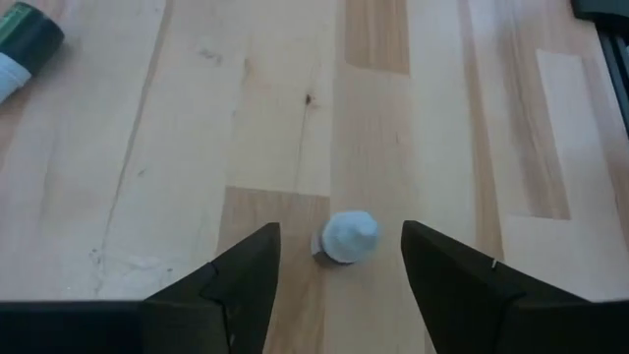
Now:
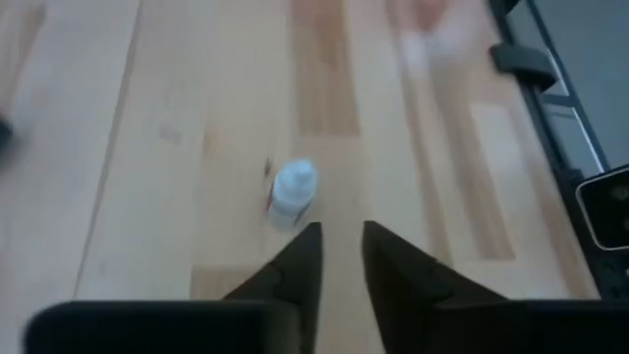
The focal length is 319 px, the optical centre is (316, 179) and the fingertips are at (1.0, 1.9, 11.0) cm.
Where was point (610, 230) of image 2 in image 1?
out of view
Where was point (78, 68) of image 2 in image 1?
out of view
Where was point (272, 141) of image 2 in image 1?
[315, 72]
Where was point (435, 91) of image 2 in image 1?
[499, 35]
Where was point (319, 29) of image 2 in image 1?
out of view
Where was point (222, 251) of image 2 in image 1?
[257, 174]
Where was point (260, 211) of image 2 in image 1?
[297, 141]
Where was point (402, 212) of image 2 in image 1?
[447, 159]
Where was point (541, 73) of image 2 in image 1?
[624, 20]
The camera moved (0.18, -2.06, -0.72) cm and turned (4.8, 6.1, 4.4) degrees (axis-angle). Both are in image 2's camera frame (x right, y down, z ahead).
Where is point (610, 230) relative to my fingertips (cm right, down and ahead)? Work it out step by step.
Same point in image 1: out of view, so can't triangulate
Depth by eye ≈ 18.8 cm
Right of the camera ≈ 17.6 cm
Down from the camera ≈ 3.0 cm
From the fingertips = (right, down, depth) − fingertips = (17.6, 3.0, 18.8) − (1.0, 1.9, 11.0) = (16.6, 1.1, 7.8) cm
Between the fingers? no
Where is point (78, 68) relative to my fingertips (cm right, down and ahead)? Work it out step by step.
Same point in image 1: out of view, so can't triangulate
Depth by eye ≈ 17.1 cm
Right of the camera ≈ -13.0 cm
Down from the camera ≈ -6.1 cm
From the fingertips = (right, down, depth) − fingertips = (-13.0, -6.1, 17.1) − (1.0, 1.9, 11.0) = (-14.0, -8.0, 6.1) cm
Between the fingers? no
